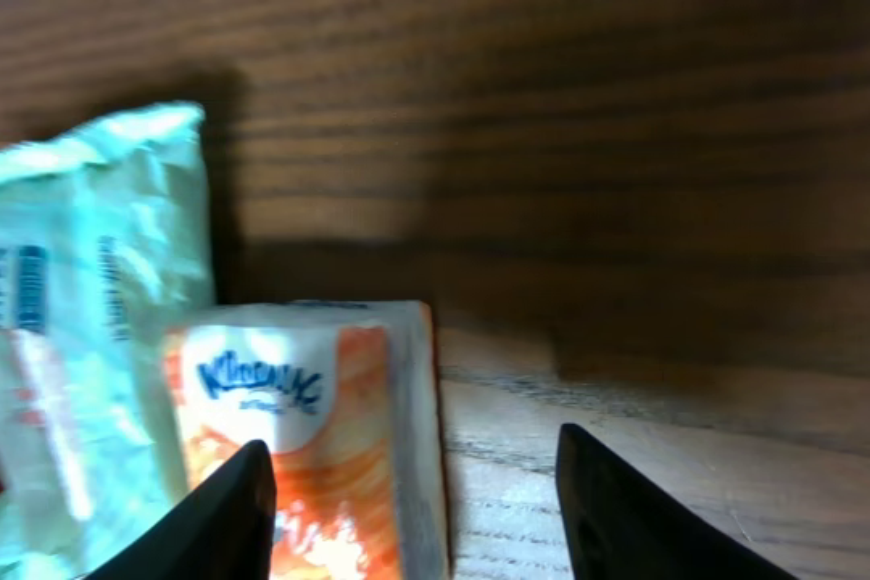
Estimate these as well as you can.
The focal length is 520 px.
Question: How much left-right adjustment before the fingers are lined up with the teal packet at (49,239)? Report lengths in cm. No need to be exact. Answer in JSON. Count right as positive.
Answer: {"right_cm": -7}

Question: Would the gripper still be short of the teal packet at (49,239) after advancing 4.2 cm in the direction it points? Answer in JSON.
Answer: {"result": false}

